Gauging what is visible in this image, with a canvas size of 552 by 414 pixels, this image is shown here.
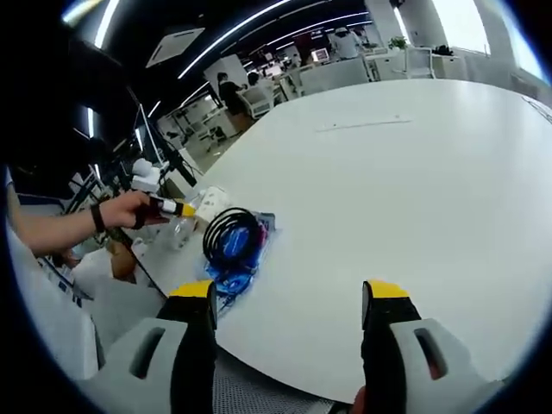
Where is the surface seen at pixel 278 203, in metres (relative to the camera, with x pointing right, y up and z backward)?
(-0.012, -0.005, -0.353)

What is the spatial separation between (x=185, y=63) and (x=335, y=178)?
205.91 inches

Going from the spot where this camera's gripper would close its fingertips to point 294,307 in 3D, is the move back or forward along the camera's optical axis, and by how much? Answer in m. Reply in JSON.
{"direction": "forward", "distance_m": 0.068}

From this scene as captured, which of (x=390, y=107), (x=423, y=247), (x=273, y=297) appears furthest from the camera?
(x=390, y=107)

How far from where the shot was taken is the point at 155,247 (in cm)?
46.4

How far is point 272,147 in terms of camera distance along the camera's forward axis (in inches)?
22.82

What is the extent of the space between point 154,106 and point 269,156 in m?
5.655

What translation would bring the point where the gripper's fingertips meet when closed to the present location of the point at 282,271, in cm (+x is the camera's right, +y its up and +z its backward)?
(-1.4, -4.2, -11.4)

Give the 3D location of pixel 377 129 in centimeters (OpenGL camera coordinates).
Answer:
(23.9, 18.5, -40.0)

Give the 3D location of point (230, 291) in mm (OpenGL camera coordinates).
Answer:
(-77, -129, -229)

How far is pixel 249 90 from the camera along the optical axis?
2708 mm

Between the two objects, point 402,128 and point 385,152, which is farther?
point 402,128

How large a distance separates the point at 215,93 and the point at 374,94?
4907mm

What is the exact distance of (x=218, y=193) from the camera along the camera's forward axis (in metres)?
0.391

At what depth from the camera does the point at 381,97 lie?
555 millimetres

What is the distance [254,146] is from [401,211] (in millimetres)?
572

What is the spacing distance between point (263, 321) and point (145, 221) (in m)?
0.344

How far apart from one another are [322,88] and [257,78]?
2.334 meters

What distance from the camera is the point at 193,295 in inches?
3.23

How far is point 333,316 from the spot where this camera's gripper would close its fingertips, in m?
0.094

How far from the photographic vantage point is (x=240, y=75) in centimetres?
391.1

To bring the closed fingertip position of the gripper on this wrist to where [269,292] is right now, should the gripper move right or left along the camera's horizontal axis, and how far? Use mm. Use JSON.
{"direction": "left", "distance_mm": 31}

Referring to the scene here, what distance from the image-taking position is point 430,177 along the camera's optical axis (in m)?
0.232

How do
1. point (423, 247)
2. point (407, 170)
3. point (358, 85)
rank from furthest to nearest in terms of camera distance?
point (358, 85) → point (407, 170) → point (423, 247)

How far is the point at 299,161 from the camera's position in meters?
0.436

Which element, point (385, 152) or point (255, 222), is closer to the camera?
point (255, 222)

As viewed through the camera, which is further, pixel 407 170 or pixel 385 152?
pixel 385 152
